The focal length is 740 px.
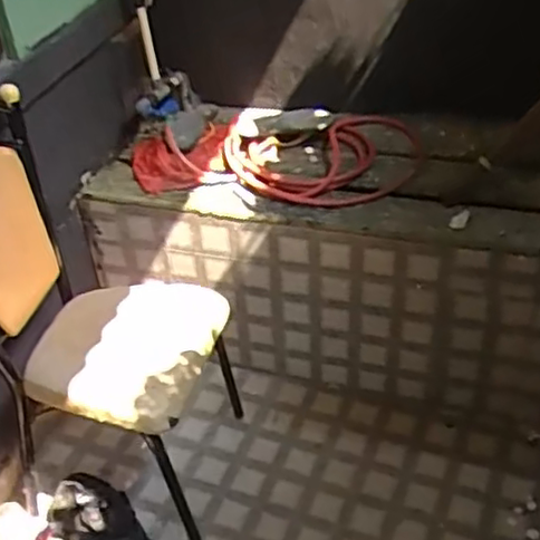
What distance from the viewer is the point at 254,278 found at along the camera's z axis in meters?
1.933

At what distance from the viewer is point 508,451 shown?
191.3 cm

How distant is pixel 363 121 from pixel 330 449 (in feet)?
2.902

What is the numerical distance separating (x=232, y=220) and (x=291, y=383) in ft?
1.789

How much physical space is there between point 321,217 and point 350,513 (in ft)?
2.353

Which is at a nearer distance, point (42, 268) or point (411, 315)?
point (42, 268)

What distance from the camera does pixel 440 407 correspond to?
1.985m

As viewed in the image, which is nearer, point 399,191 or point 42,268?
point 42,268

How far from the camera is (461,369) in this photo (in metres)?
1.916

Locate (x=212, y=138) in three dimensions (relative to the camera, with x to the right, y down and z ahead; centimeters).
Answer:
(-15.8, -35.7, 205.0)

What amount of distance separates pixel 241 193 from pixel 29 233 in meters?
0.573

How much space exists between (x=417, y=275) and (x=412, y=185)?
24.4 centimetres

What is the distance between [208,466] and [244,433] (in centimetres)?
14.5

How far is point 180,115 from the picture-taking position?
7.003ft

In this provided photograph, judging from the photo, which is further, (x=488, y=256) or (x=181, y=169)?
(x=181, y=169)

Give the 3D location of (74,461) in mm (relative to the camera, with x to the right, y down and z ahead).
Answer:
(-517, 505, 1910)

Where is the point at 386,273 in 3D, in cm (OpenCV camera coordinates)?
(27.4, 1.0, 177.7)

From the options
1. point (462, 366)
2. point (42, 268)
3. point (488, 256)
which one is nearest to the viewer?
point (42, 268)

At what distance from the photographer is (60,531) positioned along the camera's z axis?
1573 millimetres

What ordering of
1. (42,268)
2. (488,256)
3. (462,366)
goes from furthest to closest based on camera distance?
1. (462,366)
2. (488,256)
3. (42,268)

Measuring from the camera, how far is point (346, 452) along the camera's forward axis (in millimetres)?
1908

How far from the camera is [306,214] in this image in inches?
70.90

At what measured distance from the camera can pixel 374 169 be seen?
6.346ft
